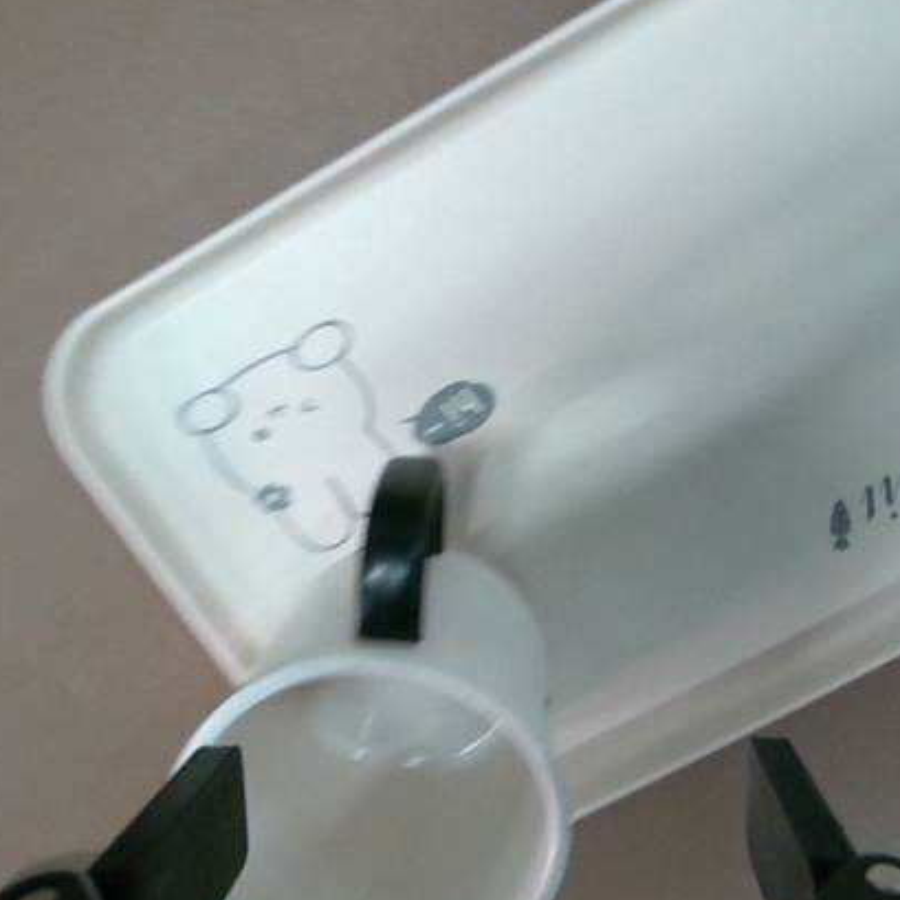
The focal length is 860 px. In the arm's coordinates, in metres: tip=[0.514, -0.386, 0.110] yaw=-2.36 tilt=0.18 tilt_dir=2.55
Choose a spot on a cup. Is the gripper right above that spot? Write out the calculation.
Cup: pixel (408, 813)
Where the gripper would land: (509, 541)
Gap right in the picture ~ -0.035 m
Gap up in the picture ~ -0.081 m
Picture right, in the arm's axes = (cos(yaw), sin(yaw)) = (cos(-2.36), sin(-2.36)) = (-0.710, -0.704)
Picture up, in the arm's axes = (-sin(yaw), cos(yaw)) = (0.704, -0.710)
Move = gap right * picture right + gap up * picture up = -0.035 * (-0.710, -0.704) + (-0.081) * (0.704, -0.710) = (-0.032, 0.082) m
New position = tip + move = (0.514, -0.386) + (-0.032, 0.082) = (0.482, -0.304) m
Distance to move = sqrt((-0.032)**2 + 0.082**2) = 0.088 m
Lined up (within 0.02 m)? 0.088 >= 0.02, so no
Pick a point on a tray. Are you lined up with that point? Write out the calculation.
Tray: pixel (751, 298)
Where the gripper would land: (509, 541)
Gap right in the picture ~ 0.075 m
Gap up in the picture ~ 0.076 m
Picture right, in the arm's axes = (cos(yaw), sin(yaw)) = (cos(-2.36), sin(-2.36)) = (-0.710, -0.704)
Picture up, in the arm's axes = (-sin(yaw), cos(yaw)) = (0.704, -0.710)
Move = gap right * picture right + gap up * picture up = 0.075 * (-0.710, -0.704) + 0.076 * (0.704, -0.710) = (0.000, -0.107) m
New position = tip + move = (0.514, -0.386) + (0.000, -0.107) = (0.514, -0.493) m
Distance to move = sqrt(0.000**2 + (-0.107)**2) = 0.107 m
Lined up (within 0.02 m)? 0.107 >= 0.02, so no
